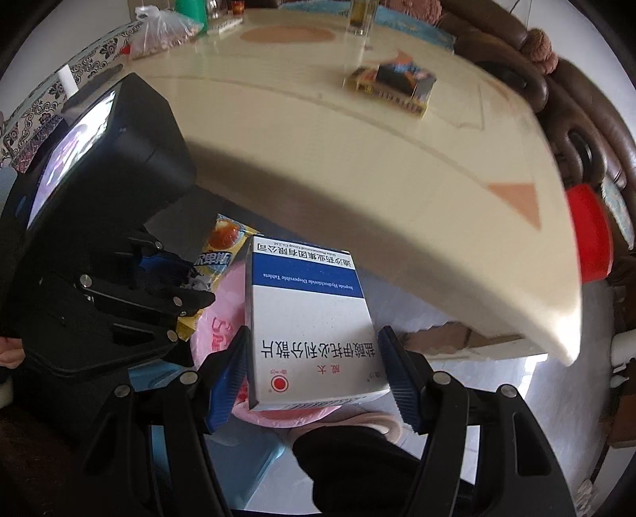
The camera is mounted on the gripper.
What depth does the camera see the spot at pixel (240, 363) at in mm?
~91 mm.
In terms of distance to the camera, which is greater: the spot at pixel (342, 142) or the spot at pixel (269, 266)?
The spot at pixel (342, 142).
What's nearer the camera in this picture, the spot at pixel (439, 404) or the spot at pixel (404, 303)?
The spot at pixel (439, 404).
From the camera, how far is the spot at pixel (398, 199) in mm?
~184 mm.
How much distance separates the camera from the spot at pixel (284, 208) in mm?
~211 mm.
